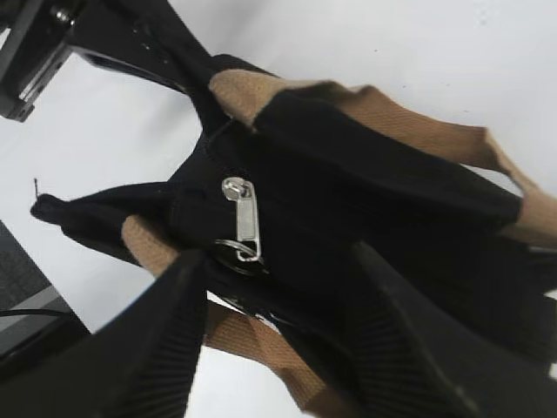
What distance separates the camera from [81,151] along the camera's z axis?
1.184 feet

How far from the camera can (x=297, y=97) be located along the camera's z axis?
15.8cm

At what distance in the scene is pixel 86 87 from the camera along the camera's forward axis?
14.37 inches

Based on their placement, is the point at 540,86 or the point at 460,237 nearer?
the point at 460,237

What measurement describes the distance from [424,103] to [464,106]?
0.094 ft

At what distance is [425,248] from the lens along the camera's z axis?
0.149m

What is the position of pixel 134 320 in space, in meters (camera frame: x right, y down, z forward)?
(-0.028, 0.024, 0.082)

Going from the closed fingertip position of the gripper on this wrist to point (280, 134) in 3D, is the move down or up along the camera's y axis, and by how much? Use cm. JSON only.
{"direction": "up", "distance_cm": 4.6}

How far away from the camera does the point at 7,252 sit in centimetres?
134.6

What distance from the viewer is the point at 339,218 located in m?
0.151

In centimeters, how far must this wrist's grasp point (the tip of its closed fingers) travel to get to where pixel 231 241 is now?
3.1

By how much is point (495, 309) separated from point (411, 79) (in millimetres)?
224

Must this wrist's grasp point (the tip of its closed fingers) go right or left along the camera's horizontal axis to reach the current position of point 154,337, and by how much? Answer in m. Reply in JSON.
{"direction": "left", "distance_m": 0.021}

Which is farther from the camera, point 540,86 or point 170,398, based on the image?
point 540,86

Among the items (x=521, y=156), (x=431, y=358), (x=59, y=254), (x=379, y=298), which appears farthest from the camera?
(x=59, y=254)

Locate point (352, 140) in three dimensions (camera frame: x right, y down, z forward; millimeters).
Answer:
(26, -19, 153)

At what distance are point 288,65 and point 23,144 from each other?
0.236 meters

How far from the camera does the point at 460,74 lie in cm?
32.3

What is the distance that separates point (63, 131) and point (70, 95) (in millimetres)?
32

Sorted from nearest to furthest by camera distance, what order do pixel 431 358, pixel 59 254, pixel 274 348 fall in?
pixel 431 358, pixel 274 348, pixel 59 254

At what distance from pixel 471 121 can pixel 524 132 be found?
3.7 cm

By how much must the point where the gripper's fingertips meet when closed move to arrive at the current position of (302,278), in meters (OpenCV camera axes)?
(0.009, 0.004, 0.028)

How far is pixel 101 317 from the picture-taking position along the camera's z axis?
1.137ft

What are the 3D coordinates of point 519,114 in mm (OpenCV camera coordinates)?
(174, -57, 314)

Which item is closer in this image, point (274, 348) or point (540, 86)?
point (274, 348)

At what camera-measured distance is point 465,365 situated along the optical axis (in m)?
0.067

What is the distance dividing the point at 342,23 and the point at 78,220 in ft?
0.848
